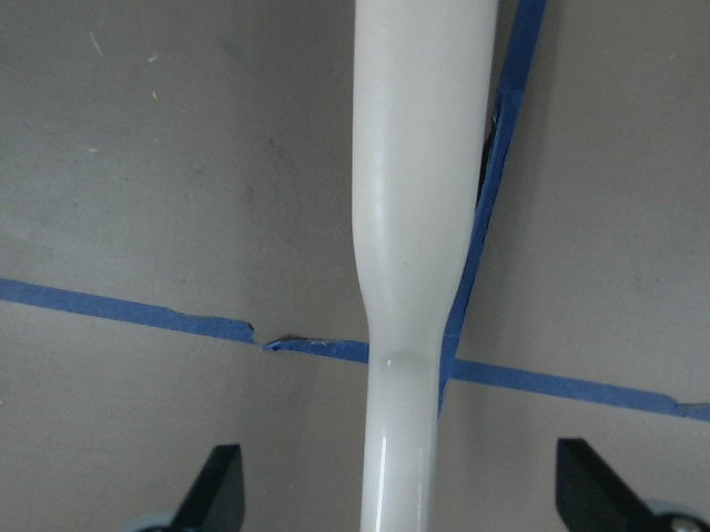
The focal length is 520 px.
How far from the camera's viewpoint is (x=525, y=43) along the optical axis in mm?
188

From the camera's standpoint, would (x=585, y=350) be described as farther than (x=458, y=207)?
Yes

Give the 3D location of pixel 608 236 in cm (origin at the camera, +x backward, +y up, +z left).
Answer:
(-20.9, 1.3, -10.2)

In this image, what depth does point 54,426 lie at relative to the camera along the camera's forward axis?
242mm

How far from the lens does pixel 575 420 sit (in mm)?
235

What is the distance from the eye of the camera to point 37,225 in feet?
0.701

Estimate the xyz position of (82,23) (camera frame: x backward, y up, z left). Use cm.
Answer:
(-19.1, 9.1, 10.2)

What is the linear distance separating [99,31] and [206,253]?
0.302ft

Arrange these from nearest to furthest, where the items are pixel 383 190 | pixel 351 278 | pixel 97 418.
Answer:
pixel 383 190 < pixel 351 278 < pixel 97 418

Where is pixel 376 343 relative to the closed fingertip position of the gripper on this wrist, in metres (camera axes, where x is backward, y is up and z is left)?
(-0.002, 0.034, 0.006)

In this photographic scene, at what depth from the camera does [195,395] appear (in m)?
0.235

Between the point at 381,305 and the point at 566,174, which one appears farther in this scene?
the point at 566,174

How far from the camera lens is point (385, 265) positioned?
15.8cm

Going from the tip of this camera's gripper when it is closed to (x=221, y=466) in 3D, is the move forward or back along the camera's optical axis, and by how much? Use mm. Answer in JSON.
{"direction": "back", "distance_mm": 30}

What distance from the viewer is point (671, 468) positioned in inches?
9.48

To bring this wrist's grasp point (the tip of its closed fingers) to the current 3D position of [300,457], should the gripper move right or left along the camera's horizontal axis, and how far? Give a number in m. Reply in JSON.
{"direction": "left", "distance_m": 0.039}

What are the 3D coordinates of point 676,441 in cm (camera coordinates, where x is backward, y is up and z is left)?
(-23.7, -8.0, -14.8)

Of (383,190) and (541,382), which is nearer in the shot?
(383,190)

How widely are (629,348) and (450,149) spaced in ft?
0.449

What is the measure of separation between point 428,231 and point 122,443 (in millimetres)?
186

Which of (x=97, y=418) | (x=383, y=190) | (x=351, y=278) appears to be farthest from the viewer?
(x=97, y=418)

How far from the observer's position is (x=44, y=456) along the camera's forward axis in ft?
0.811

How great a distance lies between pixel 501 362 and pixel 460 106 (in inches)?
4.89

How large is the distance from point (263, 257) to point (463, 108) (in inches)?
4.18

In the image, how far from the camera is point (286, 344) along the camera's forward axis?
22.6 centimetres

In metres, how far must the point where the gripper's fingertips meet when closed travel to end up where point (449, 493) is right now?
0.107
